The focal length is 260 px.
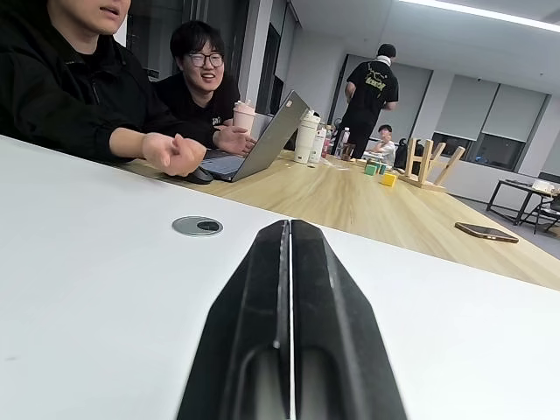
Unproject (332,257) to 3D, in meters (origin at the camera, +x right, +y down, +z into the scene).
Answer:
(0.014, 0.010, 0.072)

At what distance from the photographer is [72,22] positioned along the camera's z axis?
0.589 metres

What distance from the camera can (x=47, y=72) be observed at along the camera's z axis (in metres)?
0.519

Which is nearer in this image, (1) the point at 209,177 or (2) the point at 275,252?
(2) the point at 275,252

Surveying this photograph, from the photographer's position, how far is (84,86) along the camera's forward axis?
62.7 cm

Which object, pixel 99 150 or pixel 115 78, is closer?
pixel 99 150

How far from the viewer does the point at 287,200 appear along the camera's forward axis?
1.934 ft

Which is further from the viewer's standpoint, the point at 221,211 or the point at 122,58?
the point at 122,58

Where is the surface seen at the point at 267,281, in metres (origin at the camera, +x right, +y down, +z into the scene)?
(-0.004, 0.014, 0.064)

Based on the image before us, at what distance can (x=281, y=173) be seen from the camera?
0.883 metres

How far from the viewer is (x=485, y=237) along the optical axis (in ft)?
1.977

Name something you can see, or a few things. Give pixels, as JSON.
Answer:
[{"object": "laptop", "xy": [267, 145]}]

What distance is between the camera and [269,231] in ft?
0.282

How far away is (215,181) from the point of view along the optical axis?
0.596 meters

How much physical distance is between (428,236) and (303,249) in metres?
0.544

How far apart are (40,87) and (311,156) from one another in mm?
944

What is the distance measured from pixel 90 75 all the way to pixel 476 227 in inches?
39.96

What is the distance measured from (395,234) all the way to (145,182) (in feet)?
1.533
